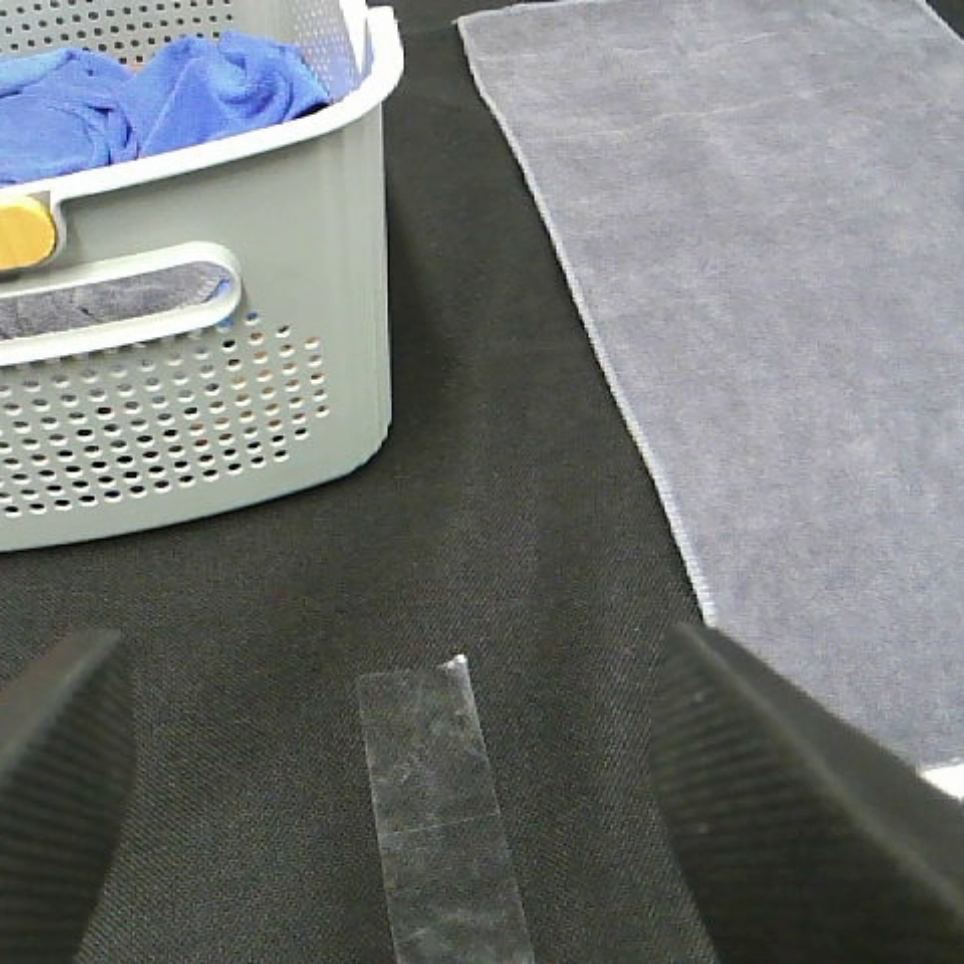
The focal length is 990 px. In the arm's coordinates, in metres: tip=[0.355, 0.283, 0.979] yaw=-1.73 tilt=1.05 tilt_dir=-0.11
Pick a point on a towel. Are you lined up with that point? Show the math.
Towel: pixel (796, 342)
Going straight down, the gripper lands: below the picture
Gap right in the picture ≈ 0.189 m
Gap up in the picture ≈ 0.298 m
Picture right, in the arm's axes = (cos(yaw), sin(yaw)) = (cos(-1.73), sin(-1.73)) = (-0.159, -0.987)
Picture up, in the arm's axes = (-sin(yaw), cos(yaw)) = (0.987, -0.159)
Move = gap right * picture right + gap up * picture up = 0.189 * (-0.159, -0.987) + 0.298 * (0.987, -0.159) = (0.264, -0.234) m
Target = tip + move = (0.355, 0.283) + (0.264, -0.234) = (0.619, 0.049) m
Length of the move = sqrt(0.264^2 + (-0.234)^2) = 0.353 m
Lined up (within 0.02 m)? 0.353 >= 0.02, so no
